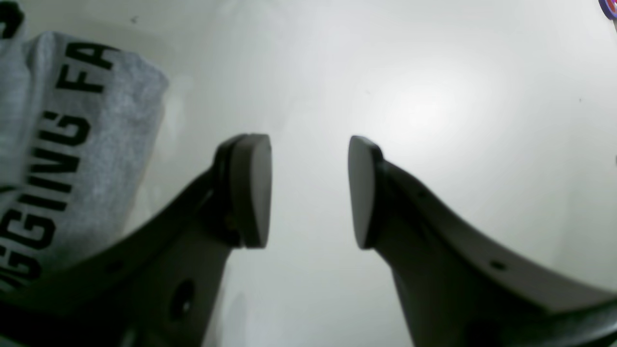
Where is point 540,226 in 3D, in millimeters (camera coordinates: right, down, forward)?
(286, 65, 324)

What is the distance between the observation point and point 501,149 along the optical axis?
1.038 ft

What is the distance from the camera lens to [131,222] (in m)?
0.21

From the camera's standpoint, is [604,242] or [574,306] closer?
[574,306]

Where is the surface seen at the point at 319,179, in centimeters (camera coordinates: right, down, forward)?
(1.0, 0.6, 26.0)

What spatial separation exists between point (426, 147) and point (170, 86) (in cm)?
26.0

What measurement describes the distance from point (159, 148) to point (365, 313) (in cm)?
24.6

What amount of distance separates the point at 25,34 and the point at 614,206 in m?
0.67

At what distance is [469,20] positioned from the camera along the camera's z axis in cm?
31.4

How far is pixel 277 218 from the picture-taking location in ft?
0.81

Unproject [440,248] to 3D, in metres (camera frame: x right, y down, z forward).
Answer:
(0.031, 0.017, 0.061)

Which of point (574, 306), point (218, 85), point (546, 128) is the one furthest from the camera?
point (546, 128)

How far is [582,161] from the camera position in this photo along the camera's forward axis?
1.139 ft

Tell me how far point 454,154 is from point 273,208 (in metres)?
0.21

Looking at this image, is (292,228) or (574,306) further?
(292,228)

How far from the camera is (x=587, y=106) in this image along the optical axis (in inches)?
14.00

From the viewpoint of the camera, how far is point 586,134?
35.2cm

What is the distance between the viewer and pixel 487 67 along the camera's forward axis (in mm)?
317

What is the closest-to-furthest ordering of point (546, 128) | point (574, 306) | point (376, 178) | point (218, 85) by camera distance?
1. point (574, 306)
2. point (376, 178)
3. point (218, 85)
4. point (546, 128)

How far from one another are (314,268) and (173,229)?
8.15 inches

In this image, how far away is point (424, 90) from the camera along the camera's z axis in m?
0.29

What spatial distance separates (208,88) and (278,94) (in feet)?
0.20

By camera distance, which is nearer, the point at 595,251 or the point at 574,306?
the point at 574,306
